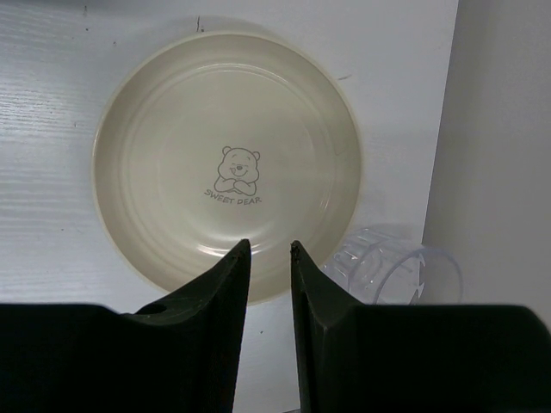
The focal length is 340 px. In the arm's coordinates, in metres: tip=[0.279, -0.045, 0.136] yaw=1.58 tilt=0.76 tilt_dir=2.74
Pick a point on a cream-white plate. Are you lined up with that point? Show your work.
Cream-white plate: at (226, 139)
Where the gripper would land, going straight down: (221, 201)
Error right in the image: about 0.005 m
Error up in the image: about 0.047 m
Image right, in the arm's axes = (cos(yaw), sin(yaw)) = (cos(1.58), sin(1.58)) = (-0.009, 1.000)
Image up, in the arm's axes = (-sin(yaw), cos(yaw)) = (-1.000, -0.009)
Move = error right * image right + error up * image up = 0.005 * (-0.009, 1.000) + 0.047 * (-1.000, -0.009) = (-0.047, 0.005) m
Target = tip + move = (0.279, -0.045) + (-0.047, 0.005) = (0.232, -0.040) m
Length of the move = sqrt((-0.047)^2 + 0.005^2) = 0.047 m
Lined up (within 0.02 m)? 0.047 >= 0.02, so no
